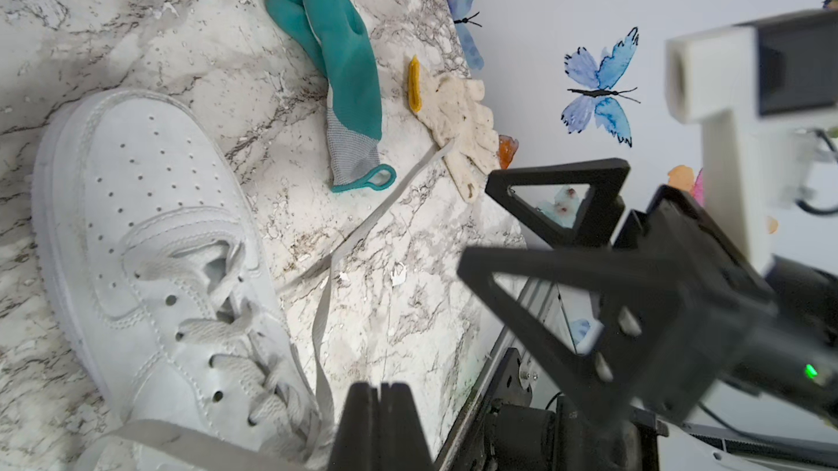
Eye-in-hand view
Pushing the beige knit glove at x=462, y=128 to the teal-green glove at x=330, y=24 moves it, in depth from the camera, closer
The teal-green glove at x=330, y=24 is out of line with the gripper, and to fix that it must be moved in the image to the right.
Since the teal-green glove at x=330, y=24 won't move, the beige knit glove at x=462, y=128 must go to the left in the image to meet it.
